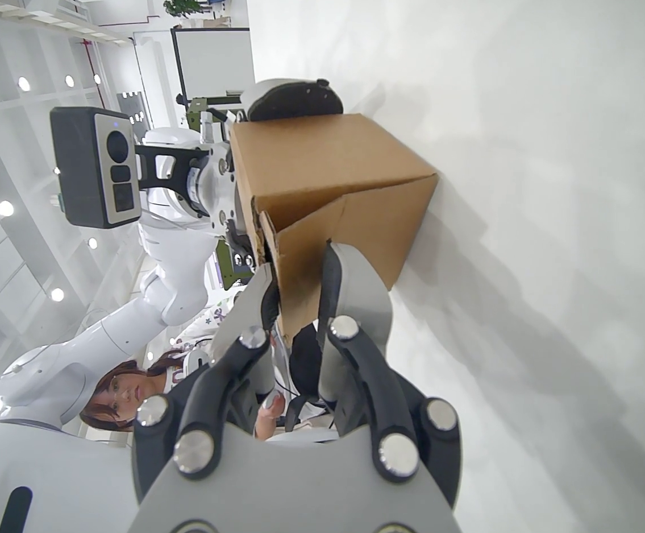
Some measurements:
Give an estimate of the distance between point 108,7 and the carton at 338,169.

710.5 centimetres

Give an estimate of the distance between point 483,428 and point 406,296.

7.7 centimetres

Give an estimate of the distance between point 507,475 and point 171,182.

29.0 centimetres

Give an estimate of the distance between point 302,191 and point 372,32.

11.4 centimetres

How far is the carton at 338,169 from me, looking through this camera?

11.7 centimetres

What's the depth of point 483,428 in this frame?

12.4 centimetres

